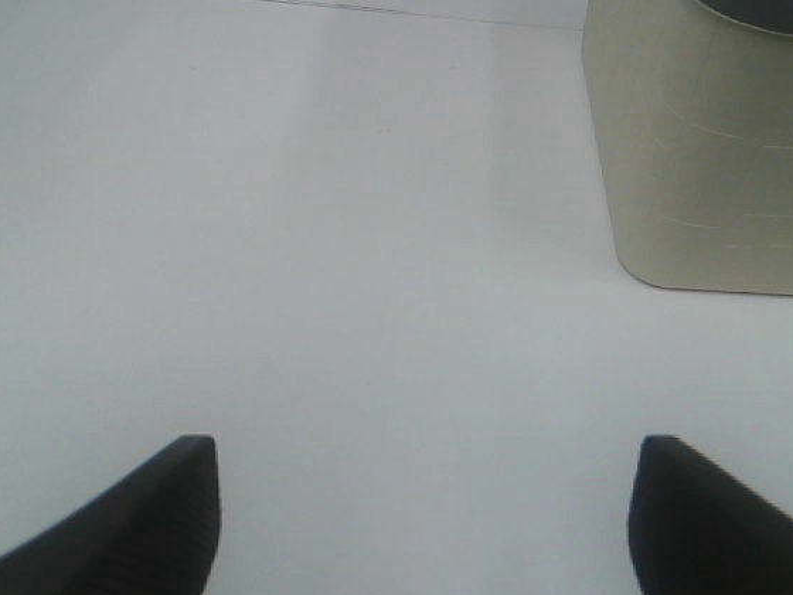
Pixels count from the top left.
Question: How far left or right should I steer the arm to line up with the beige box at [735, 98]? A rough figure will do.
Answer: right: 156 mm

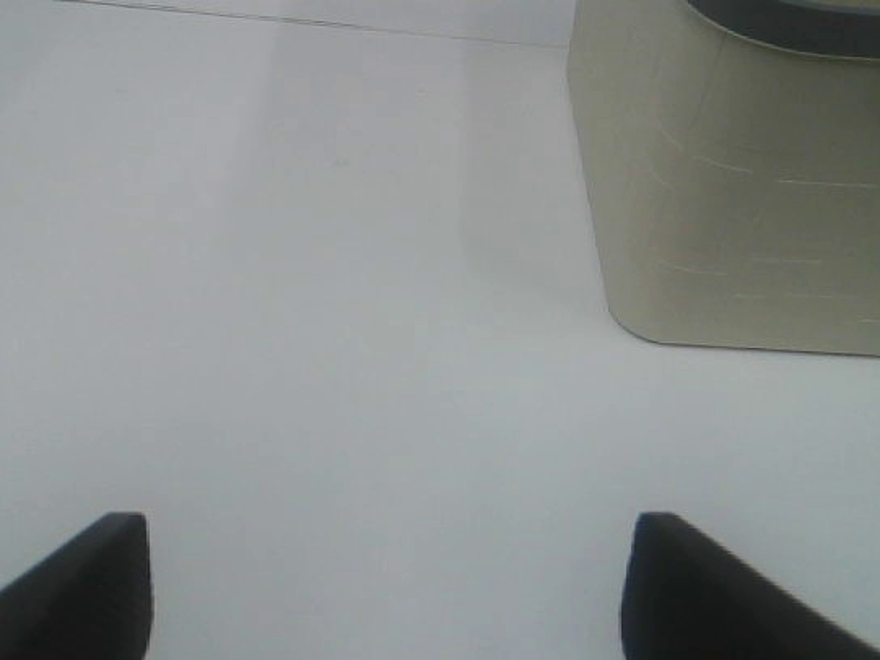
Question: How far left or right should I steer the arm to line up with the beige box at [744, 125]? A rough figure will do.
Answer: right: 156 mm

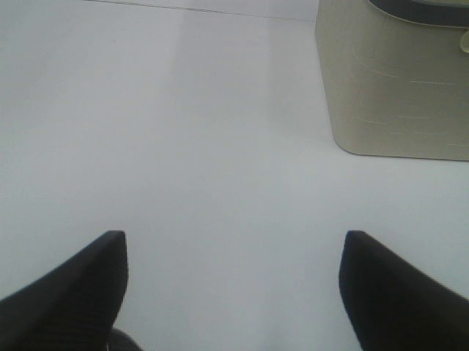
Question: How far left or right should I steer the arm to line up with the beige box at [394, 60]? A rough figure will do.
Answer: right: 157 mm

